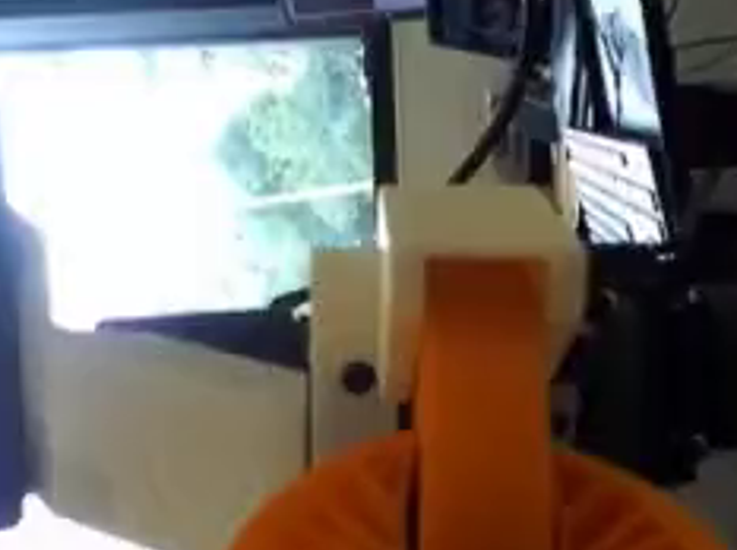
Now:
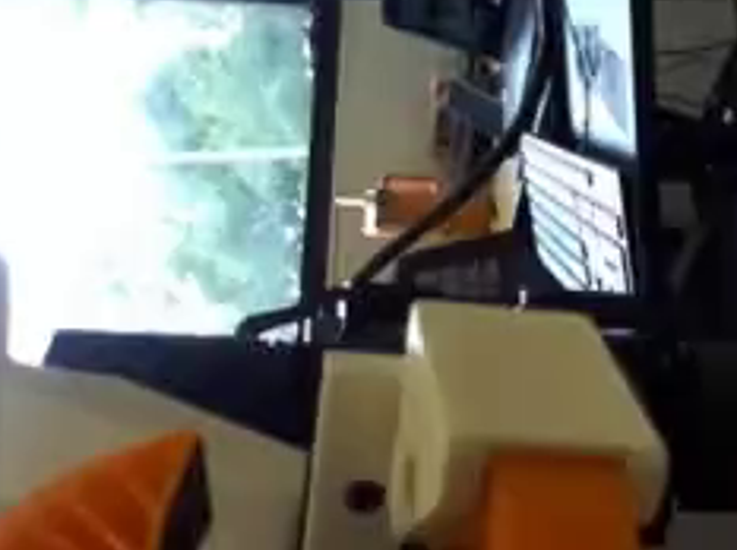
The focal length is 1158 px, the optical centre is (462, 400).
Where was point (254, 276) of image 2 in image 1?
hidden
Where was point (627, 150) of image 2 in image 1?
[653, 124]
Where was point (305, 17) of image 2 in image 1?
[358, 47]
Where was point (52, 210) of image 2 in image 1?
[137, 262]
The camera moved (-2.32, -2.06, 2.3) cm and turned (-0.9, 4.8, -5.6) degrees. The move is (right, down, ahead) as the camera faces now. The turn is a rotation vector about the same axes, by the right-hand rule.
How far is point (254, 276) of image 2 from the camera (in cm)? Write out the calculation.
Same point in image 1: hidden, so can't triangulate
Estimated depth ≈ 276.5 cm
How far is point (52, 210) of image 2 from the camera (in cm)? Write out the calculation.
Same point in image 1: (137, 262)
Lens distortion: small
With the camera's turn undone = (137, 262) rotated by (0.9, -4.8, 5.6) degrees = (45, 203)
Disparity in x = 45 - 52 = -7 px, too small to triangulate
Estimated depth ≈ 276.6 cm
